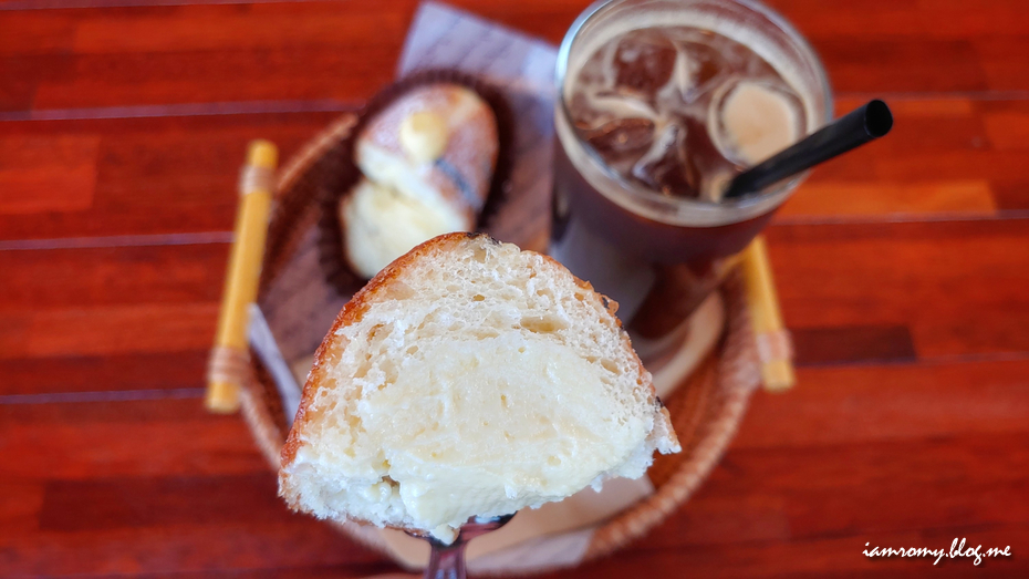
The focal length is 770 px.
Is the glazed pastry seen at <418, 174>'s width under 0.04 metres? Nope.
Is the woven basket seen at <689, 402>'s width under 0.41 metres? Yep.
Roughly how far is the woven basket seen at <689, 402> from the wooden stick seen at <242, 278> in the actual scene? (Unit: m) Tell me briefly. My estimate is 0.206 metres.
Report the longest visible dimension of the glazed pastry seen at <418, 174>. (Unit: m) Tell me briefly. Somewhere around 0.098 metres.
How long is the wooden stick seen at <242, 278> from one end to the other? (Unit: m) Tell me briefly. About 0.113 metres, I think.
